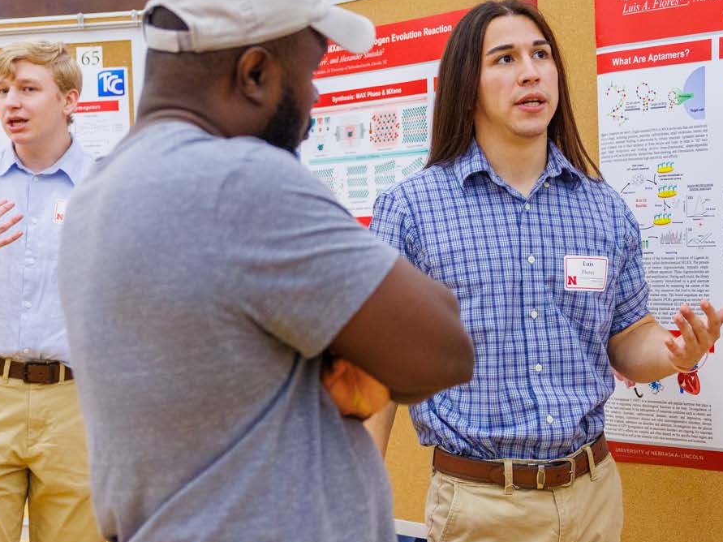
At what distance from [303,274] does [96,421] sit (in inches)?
11.3

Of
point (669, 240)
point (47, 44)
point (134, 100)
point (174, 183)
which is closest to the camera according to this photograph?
point (174, 183)

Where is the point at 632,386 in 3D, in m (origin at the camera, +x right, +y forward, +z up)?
(0.65, 2.68, -0.28)

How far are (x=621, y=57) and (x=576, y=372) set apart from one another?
845mm

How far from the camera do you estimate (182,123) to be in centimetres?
118

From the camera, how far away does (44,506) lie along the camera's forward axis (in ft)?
10.1

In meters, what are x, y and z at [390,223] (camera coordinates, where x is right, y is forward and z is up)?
(0.06, 2.30, 0.10)

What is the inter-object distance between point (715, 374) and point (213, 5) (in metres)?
1.75

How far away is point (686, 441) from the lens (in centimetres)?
259

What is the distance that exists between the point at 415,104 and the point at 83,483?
4.36 ft

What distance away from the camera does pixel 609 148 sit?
8.83ft

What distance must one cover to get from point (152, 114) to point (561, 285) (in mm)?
1213

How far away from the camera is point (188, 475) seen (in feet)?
3.72

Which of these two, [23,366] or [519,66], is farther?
[23,366]

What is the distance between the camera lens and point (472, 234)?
2.25 metres

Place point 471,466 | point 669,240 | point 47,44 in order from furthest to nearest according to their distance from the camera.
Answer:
point 47,44, point 669,240, point 471,466

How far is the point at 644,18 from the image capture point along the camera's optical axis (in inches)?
102

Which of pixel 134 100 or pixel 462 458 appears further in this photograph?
pixel 134 100

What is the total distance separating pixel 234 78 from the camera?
1198 mm

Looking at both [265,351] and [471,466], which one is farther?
[471,466]

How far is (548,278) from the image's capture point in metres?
2.23

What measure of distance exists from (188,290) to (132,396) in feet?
0.43

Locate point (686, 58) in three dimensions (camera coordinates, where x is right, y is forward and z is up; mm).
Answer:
(727, 2523, 476)
